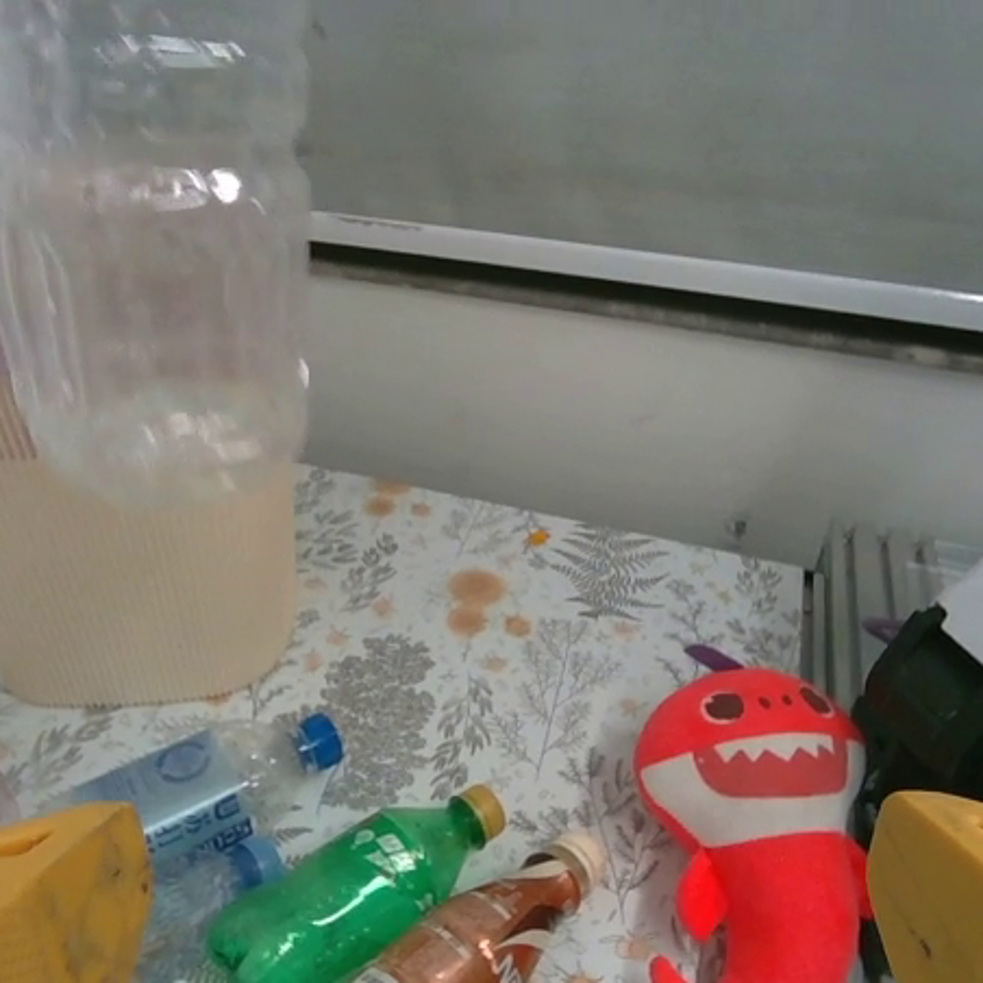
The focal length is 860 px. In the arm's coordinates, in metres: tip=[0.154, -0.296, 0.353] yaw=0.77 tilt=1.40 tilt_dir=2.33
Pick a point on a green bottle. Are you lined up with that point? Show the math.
Green bottle: pixel (349, 892)
Spot straight below the gripper: below the image
Offset right in the image ≈ -0.065 m
Offset up in the image ≈ 0.174 m
Image right, in the arm's axes = (cos(yaw), sin(yaw)) = (cos(0.77), sin(0.77)) = (0.718, 0.696)
Image up, in the arm's axes = (-sin(yaw), cos(yaw)) = (-0.696, 0.718)
Move = offset right * image right + offset up * image up = -0.065 * (0.718, 0.696) + 0.174 * (-0.696, 0.718) = (-0.168, 0.080) m
New position = tip + move = (0.154, -0.296) + (-0.168, 0.080) = (-0.014, -0.216) m
Length of the move = sqrt((-0.168)^2 + 0.080^2) = 0.186 m
Lined up (within 0.02 m)? 0.186 >= 0.02, so no
